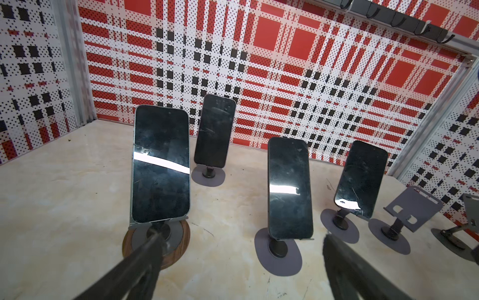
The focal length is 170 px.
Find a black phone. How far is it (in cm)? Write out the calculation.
Pixel: (218, 106)
Edges: (198, 128), (230, 134)
Size in the image = √((230 − 198)² + (134 − 128)²) = 33 px
Actual size ≈ 7.0 cm
Depth = focal length × actual size / size in the image = 170 × 7.0 / 33 = 36.1 cm
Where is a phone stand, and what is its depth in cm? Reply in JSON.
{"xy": [413, 209], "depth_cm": 35.4}
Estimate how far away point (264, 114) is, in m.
0.629
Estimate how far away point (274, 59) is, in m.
0.542
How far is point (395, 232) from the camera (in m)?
0.389
